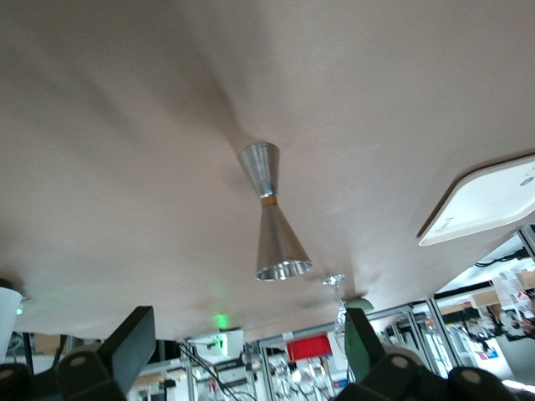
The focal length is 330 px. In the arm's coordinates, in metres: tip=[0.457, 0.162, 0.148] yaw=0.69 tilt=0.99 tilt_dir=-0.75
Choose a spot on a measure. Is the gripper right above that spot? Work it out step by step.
Measure: at (269, 220)
Where the gripper would land: (209, 103)
Offset right in the picture ≈ 0.029 m
Offset up in the picture ≈ -0.069 m
Picture right, in the arm's axes = (cos(yaw), sin(yaw)) = (cos(0.69), sin(0.69)) = (0.771, 0.637)
Picture up, in the arm's axes = (-sin(yaw), cos(yaw)) = (-0.637, 0.771)
Move = offset right * picture right + offset up * picture up = 0.029 * (0.771, 0.637) + (-0.069) * (-0.637, 0.771) = (0.066, -0.035) m
New position = tip + move = (0.457, 0.162) + (0.066, -0.035) = (0.523, 0.127) m
Length of the move = sqrt(0.066^2 + (-0.035)^2) = 0.075 m
Lined up (within 0.02 m)? 0.075 >= 0.02, so no
